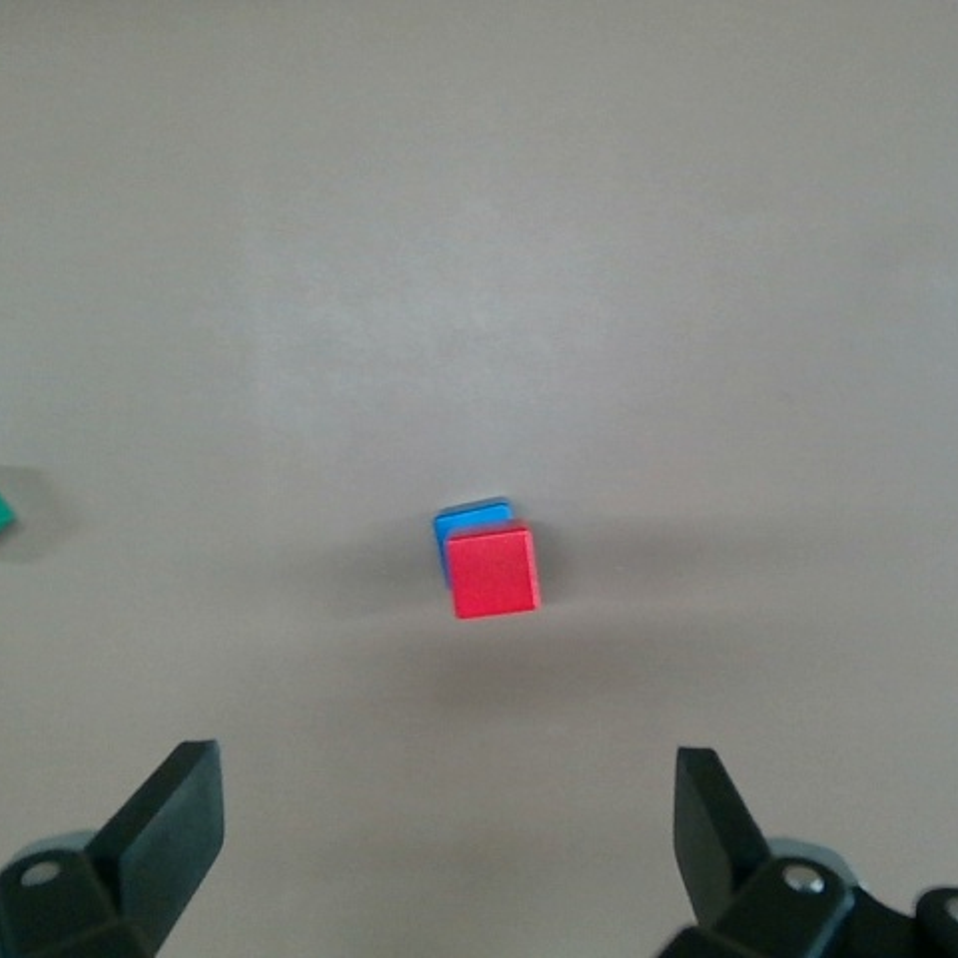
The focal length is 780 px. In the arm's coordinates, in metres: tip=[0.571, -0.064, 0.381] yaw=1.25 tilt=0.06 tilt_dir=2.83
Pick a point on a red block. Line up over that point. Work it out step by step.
Red block: at (495, 571)
Going straight down, the gripper lands at: (483, 559)
Offset right in the picture ≈ 0.008 m
Offset up in the picture ≈ -0.007 m
Picture right, in the arm's axes = (cos(yaw), sin(yaw)) = (cos(1.25), sin(1.25)) = (0.315, 0.949)
Picture up, in the arm's axes = (-sin(yaw), cos(yaw)) = (-0.949, 0.315)
Move = offset right × picture right + offset up × picture up = 0.008 × (0.315, 0.949) + (-0.007) × (-0.949, 0.315) = (0.009, 0.005) m
New position = tip + move = (0.571, -0.064) + (0.009, 0.005) = (0.580, -0.059) m
Distance to move = √(0.009² + 0.005²) = 0.010 m
Lined up already (within 0.02 m)? 0.010 < 0.02, so yes
